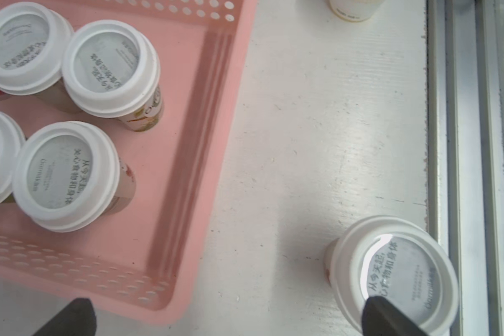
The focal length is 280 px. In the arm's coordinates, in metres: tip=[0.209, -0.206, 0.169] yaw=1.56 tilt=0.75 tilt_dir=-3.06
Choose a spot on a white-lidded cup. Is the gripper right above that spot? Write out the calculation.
White-lidded cup: at (393, 276)
Going straight down, the gripper lands at: (230, 258)
Error right in the image: about 0.104 m
Error up in the image: about -0.004 m
Image right, in the arm's axes = (cos(yaw), sin(yaw)) = (cos(1.56), sin(1.56)) = (0.011, 1.000)
Image up, in the arm's axes = (-sin(yaw), cos(yaw)) = (-1.000, 0.011)
Move = error right * image right + error up * image up = 0.104 * (0.011, 1.000) + (-0.004) * (-1.000, 0.011) = (0.005, 0.104) m
New position = tip + move = (0.209, -0.206) + (0.005, 0.104) = (0.214, -0.102) m
Distance to move = sqrt(0.005^2 + 0.104^2) = 0.104 m
Lined up (within 0.02 m)? 0.104 >= 0.02, so no
